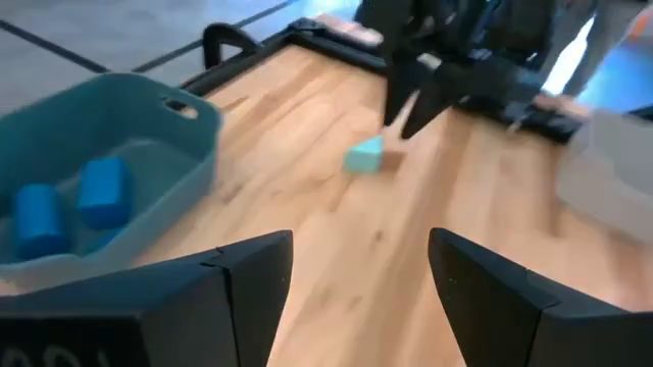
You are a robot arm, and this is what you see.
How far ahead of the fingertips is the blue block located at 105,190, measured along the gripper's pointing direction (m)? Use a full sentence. For the fingertips to be even with the blue block located at 105,190, the arm must advance 0.174 m.
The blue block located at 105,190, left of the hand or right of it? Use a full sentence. With respect to the fingers, the blue block located at 105,190 is located on the left.
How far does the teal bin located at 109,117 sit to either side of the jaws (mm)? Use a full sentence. The off-center distance of the teal bin located at 109,117 from the gripper centerline is 242 mm left.
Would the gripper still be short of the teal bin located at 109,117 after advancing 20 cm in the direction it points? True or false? true
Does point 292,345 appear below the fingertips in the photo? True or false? True.
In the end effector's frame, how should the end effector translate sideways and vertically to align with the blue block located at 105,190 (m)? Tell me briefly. Move 0.209 m left and 0.046 m down.
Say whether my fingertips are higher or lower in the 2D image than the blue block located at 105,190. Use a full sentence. The fingertips are lower in the 2D image.
